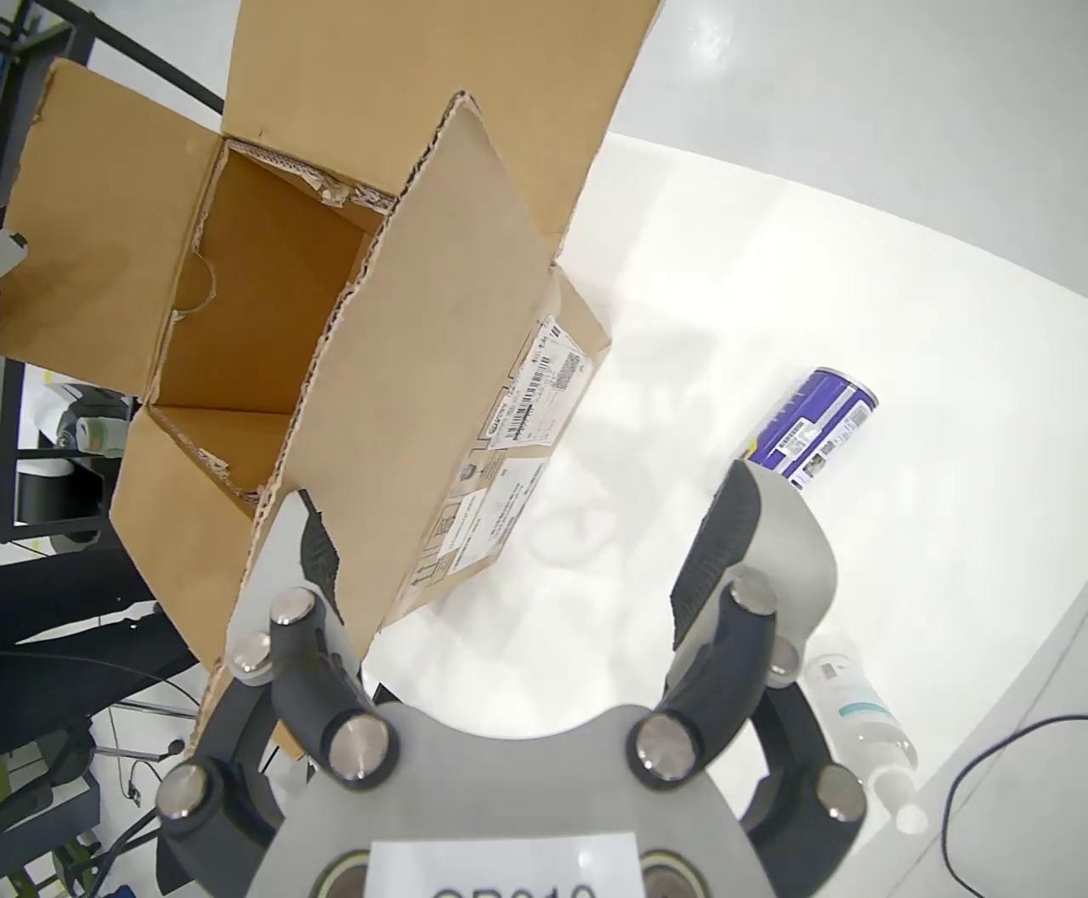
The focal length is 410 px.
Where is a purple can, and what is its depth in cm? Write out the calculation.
Position in the image: (818, 420)
Edges: (783, 403), (834, 450)
Size in the image = √((834 - 783)² + (450 - 403)²) = 69 px
Real size ≈ 4.3 cm
Distance from the camera = focal length · real size / size in the image = 410 · 4.3 / 69 = 25.6 cm
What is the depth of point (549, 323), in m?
0.225
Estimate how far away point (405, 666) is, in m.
0.438
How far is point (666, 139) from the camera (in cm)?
89.6
